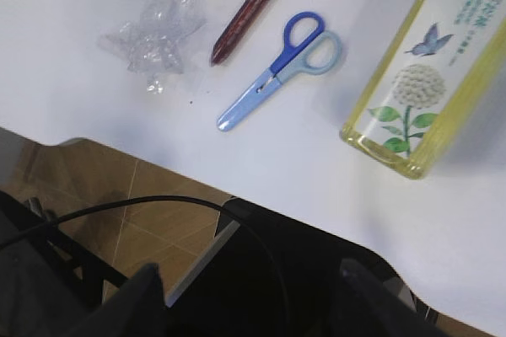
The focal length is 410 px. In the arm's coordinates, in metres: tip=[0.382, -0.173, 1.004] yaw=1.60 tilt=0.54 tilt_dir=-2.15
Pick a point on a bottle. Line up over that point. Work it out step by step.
Bottle: pixel (451, 45)
Spot straight below the gripper: (366, 186)
Gap right in the image ≈ 0.052 m
Gap up in the image ≈ 0.089 m
Image right, in the arm's axes = (cos(yaw), sin(yaw)) = (cos(1.60), sin(1.60)) = (-0.029, 1.000)
Image up, in the arm's axes = (-sin(yaw), cos(yaw)) = (-1.000, -0.029)
Move = gap right × image right + gap up × image up = 0.052 × (-0.029, 1.000) + 0.089 × (-1.000, -0.029) = (-0.091, 0.049) m
Goal = tip + move = (0.382, -0.173) + (-0.091, 0.049) = (0.291, -0.124) m
Distance to move = √((-0.091)² + 0.049²) = 0.103 m
Lined up before moving (within 0.02 m)? 0.103 ≥ 0.02, so no
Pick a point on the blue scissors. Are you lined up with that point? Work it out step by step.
Blue scissors: pixel (292, 63)
Spot straight below the gripper: (366, 186)
Gap right in the image ≈ -0.060 m
Gap up in the image ≈ 0.096 m
Image right, in the arm's axes = (cos(yaw), sin(yaw)) = (cos(1.60), sin(1.60)) = (-0.029, 1.000)
Image up, in the arm's axes = (-sin(yaw), cos(yaw)) = (-1.000, -0.029)
Move = gap right × image right + gap up × image up = -0.060 × (-0.029, 1.000) + 0.096 × (-1.000, -0.029) = (-0.094, -0.063) m
Goal = tip + move = (0.382, -0.173) + (-0.094, -0.063) = (0.288, -0.236) m
Distance to move = √((-0.094)² + (-0.063)²) = 0.113 m
Lined up (within 0.02 m)? 0.113 ≥ 0.02, so no
